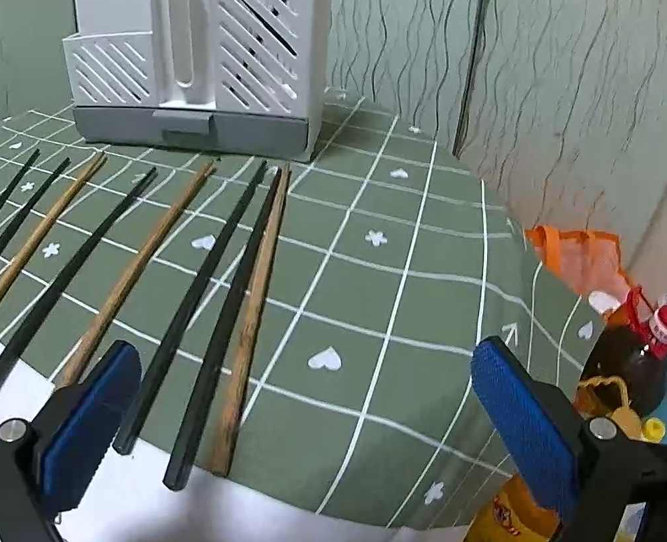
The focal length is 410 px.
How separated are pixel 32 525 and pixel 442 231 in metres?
0.276

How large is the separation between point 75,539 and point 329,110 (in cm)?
43.9

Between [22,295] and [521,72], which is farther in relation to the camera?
[521,72]

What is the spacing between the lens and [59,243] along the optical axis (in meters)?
0.234

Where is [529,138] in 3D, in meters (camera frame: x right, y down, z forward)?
(0.339, -0.217, 0.617)

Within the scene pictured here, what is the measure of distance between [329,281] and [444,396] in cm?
9.2

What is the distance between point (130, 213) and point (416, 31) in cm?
54.7

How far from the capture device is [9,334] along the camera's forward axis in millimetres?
176

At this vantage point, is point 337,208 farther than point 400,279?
Yes

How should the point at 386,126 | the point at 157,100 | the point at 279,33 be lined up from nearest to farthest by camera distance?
1. the point at 279,33
2. the point at 157,100
3. the point at 386,126

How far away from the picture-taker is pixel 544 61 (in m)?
0.526

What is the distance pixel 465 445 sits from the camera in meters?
0.183

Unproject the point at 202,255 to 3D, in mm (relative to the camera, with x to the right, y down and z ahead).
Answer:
(-79, -9, 241)

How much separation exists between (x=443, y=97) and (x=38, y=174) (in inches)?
23.92

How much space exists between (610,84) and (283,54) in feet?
1.847

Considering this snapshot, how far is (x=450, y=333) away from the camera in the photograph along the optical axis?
213 millimetres

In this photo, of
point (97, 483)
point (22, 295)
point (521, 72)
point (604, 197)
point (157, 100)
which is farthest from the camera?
point (604, 197)

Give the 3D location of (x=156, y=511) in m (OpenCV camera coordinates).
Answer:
(-0.067, 0.097, 0.131)

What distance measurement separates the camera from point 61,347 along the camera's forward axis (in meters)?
0.179

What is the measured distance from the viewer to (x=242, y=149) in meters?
0.330

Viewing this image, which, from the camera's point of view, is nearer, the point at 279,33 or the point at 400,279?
the point at 400,279

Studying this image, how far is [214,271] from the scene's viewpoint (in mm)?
232

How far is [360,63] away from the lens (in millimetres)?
643
